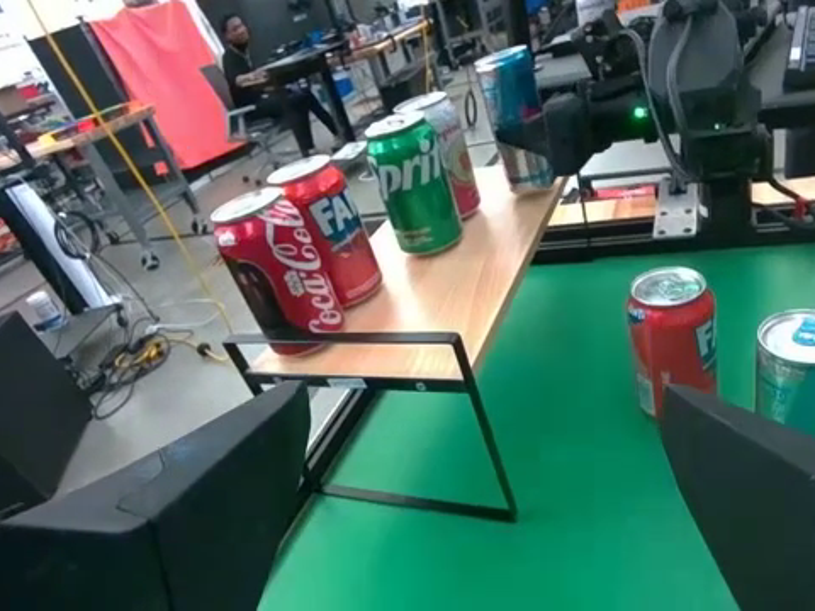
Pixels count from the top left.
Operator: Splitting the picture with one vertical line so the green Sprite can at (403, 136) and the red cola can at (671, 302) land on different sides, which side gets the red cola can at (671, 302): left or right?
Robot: Right
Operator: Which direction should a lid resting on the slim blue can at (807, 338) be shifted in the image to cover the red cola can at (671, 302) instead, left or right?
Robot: Left
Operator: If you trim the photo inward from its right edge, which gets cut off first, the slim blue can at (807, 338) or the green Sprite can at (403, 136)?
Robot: The slim blue can
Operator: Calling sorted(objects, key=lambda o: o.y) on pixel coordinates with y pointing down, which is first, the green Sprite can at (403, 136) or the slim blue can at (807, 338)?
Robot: The green Sprite can
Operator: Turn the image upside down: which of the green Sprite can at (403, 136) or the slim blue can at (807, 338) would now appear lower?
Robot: The green Sprite can
